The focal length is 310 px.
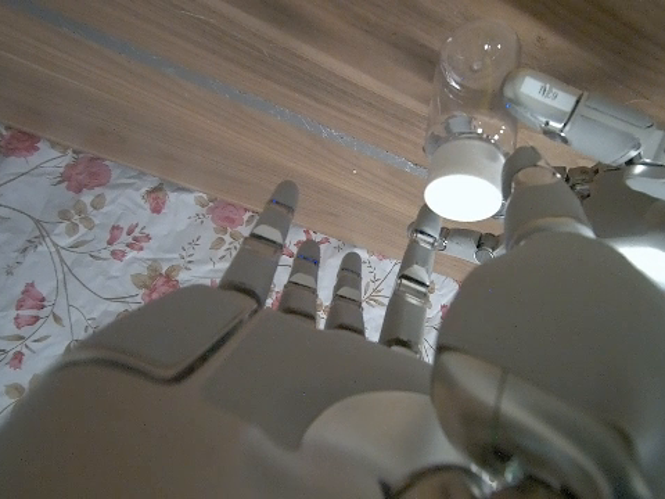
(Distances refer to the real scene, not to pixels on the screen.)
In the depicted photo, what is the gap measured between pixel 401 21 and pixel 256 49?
123 mm

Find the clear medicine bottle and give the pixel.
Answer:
(474, 85)

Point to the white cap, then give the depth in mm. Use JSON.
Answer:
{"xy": [464, 197], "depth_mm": 158}

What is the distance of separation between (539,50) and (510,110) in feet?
0.291

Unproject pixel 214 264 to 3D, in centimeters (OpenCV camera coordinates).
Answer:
(-19.1, 2.3, 54.7)

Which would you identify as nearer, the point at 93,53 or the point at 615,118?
the point at 615,118

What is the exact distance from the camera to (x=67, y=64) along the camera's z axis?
362 mm

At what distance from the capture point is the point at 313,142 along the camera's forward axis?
14.04 inches

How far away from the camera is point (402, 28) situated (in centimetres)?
21.9

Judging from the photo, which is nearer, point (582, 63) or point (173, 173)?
point (582, 63)

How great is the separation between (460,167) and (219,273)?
47.2 cm

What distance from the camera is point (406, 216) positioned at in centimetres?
44.4

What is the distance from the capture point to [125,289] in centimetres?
51.2

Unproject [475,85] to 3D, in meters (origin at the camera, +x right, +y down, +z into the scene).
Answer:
(0.077, -0.081, 0.157)

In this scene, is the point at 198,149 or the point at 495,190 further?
the point at 198,149

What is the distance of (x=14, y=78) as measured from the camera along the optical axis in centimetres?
41.1

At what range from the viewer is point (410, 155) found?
32.9 cm

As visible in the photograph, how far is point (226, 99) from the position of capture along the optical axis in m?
0.336

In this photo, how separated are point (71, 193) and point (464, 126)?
580mm
